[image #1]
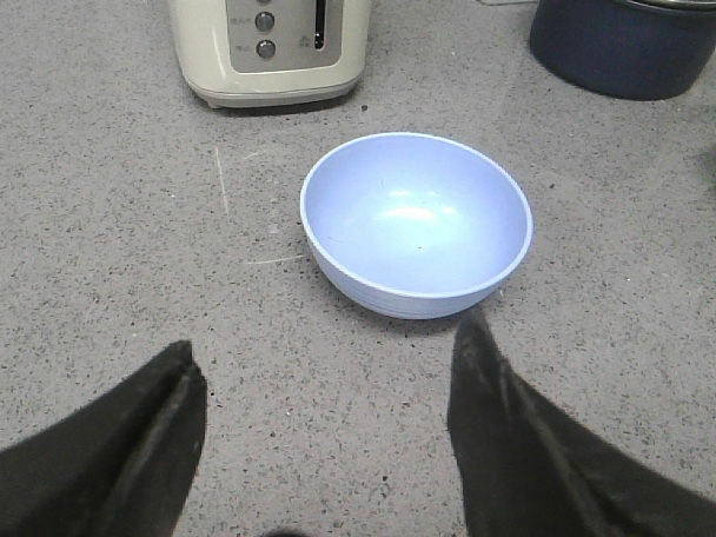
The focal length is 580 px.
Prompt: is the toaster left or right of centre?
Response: left

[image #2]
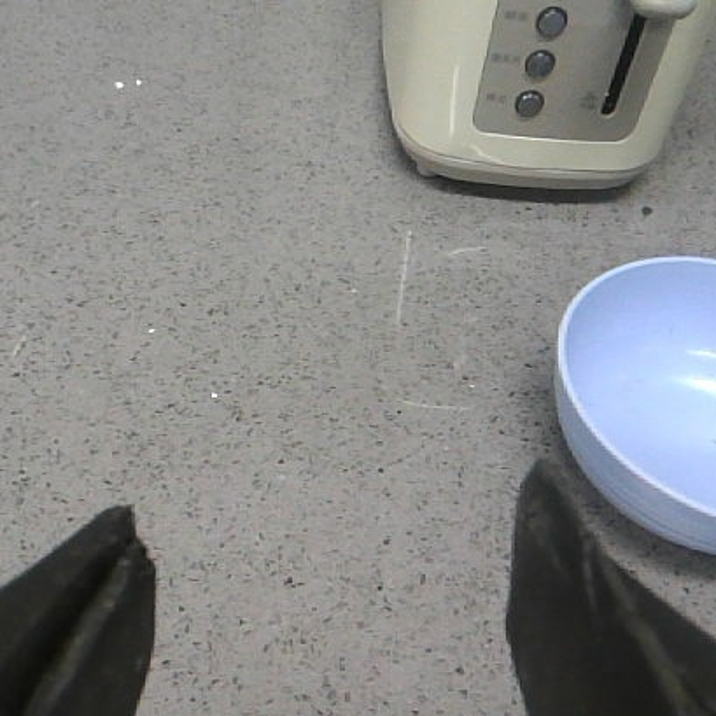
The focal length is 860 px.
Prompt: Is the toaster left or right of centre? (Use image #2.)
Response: right

